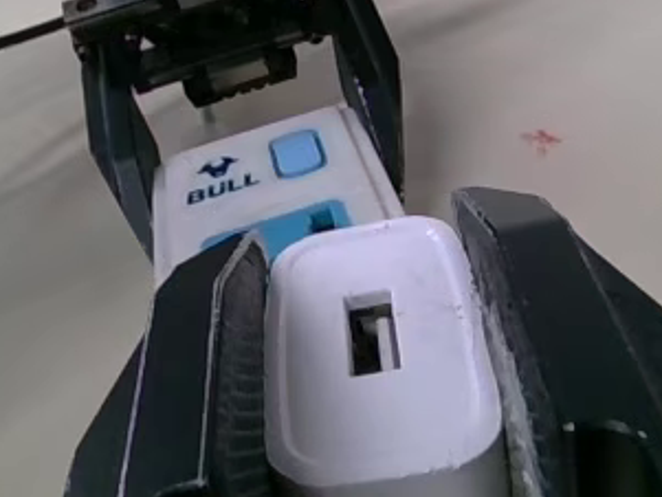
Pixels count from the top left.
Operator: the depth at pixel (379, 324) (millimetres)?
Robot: ~87 millimetres
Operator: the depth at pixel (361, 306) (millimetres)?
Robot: ~90 millimetres
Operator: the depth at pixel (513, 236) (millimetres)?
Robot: ~83 millimetres
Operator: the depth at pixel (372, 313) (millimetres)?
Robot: ~90 millimetres
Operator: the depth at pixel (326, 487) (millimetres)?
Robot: ~75 millimetres
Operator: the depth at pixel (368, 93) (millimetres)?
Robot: ~235 millimetres
